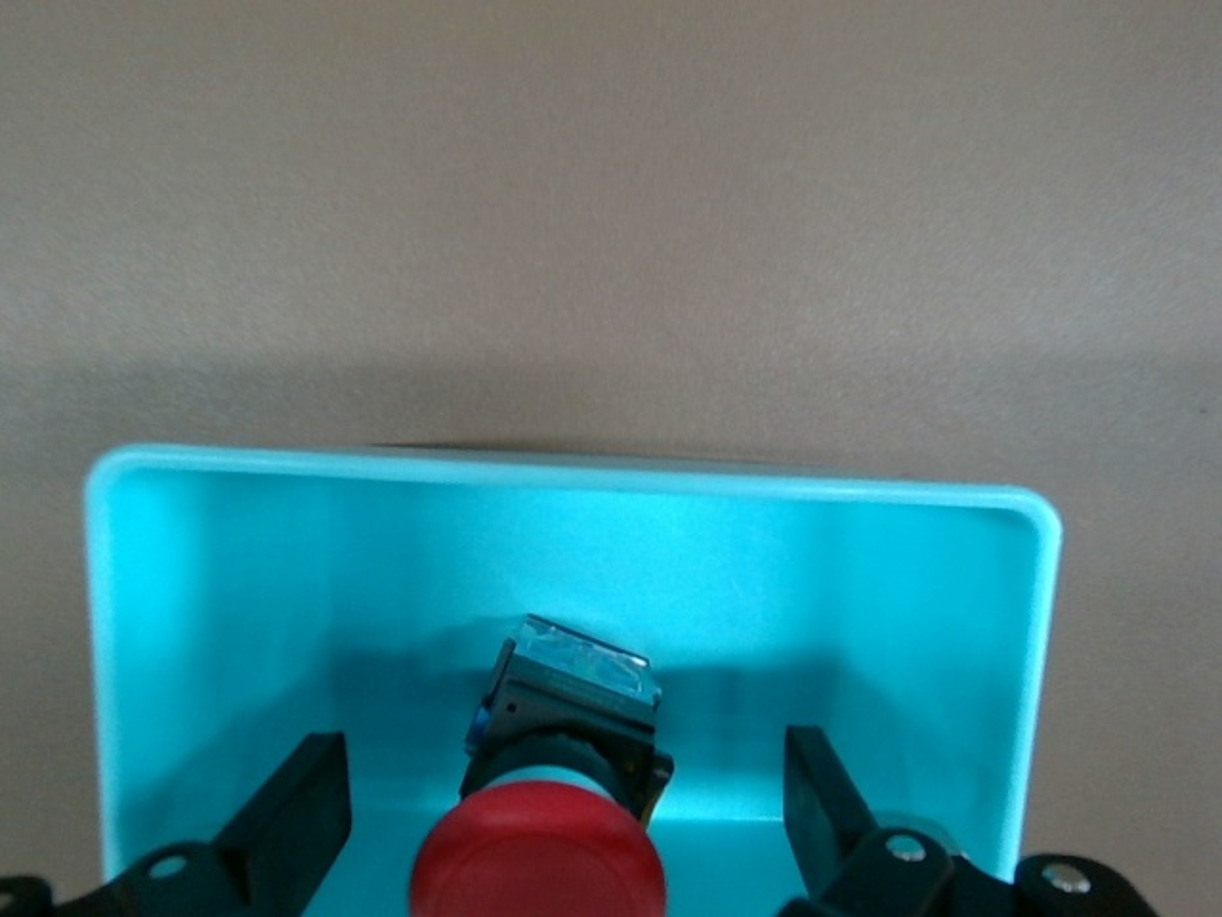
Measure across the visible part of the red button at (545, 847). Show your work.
True span ≈ 3.4 cm
Opposite edges: (422, 847), (653, 847)
Span in the image = 653 - 422 = 231 px
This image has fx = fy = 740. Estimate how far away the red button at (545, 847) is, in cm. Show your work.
Distance = focal length × true span / span in the image = 740 × 3.4 / 231 = 10.9 cm
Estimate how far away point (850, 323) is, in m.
0.173
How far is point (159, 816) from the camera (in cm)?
12.2
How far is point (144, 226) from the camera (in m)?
0.167
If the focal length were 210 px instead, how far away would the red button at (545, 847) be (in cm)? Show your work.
Distance = focal length × true span / span in the image = 210 × 3.4 / 231 = 3.1 cm
